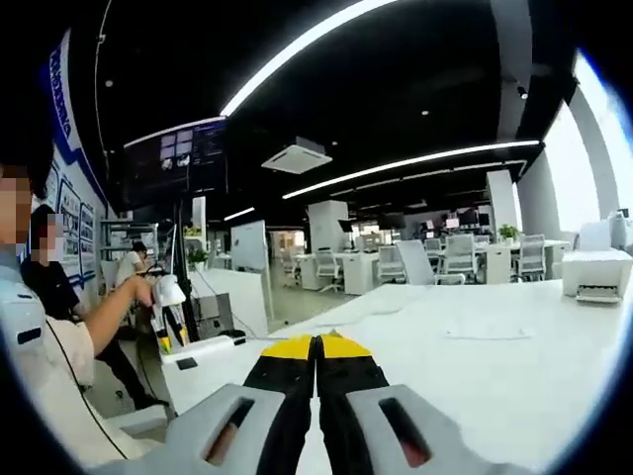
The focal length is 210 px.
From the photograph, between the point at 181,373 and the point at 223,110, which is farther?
the point at 223,110

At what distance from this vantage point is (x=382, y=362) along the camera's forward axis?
38.8 cm

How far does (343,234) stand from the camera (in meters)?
4.874

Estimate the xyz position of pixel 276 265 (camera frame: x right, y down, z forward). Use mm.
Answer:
(-981, 630, 5092)

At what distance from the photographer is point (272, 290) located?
458.3 cm

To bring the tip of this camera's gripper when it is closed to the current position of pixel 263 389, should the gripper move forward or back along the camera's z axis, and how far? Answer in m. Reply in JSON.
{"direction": "back", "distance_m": 0.071}

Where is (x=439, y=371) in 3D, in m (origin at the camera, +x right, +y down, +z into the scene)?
(0.248, 0.263, 0.301)

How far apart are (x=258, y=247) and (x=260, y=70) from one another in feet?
6.486

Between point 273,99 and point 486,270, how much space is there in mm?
3647

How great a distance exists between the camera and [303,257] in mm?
4564

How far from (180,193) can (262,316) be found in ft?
5.578

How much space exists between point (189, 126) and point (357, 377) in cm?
100.7

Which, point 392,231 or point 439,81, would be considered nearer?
point 439,81

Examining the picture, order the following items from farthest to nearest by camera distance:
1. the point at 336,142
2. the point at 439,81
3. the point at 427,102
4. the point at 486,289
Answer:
the point at 336,142 → the point at 427,102 → the point at 439,81 → the point at 486,289

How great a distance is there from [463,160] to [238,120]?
188.88 inches

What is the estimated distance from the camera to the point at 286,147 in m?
2.932

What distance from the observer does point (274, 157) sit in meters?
3.184

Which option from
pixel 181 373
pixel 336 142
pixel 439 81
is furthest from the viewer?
pixel 336 142

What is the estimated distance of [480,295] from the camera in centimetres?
67.1

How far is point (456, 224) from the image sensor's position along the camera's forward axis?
4632 millimetres

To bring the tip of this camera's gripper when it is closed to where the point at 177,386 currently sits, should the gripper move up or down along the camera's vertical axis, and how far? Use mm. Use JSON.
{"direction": "down", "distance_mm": 245}

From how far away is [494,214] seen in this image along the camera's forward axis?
375.5 cm

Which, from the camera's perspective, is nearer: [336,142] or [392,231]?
[336,142]

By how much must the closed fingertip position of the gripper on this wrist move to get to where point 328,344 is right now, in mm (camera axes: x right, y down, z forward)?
(-5, -6, -38)

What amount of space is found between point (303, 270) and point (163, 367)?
4.281 metres

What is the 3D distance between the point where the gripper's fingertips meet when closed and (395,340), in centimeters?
46.3

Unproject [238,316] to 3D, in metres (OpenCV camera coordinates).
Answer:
(-0.772, 0.760, 1.892)
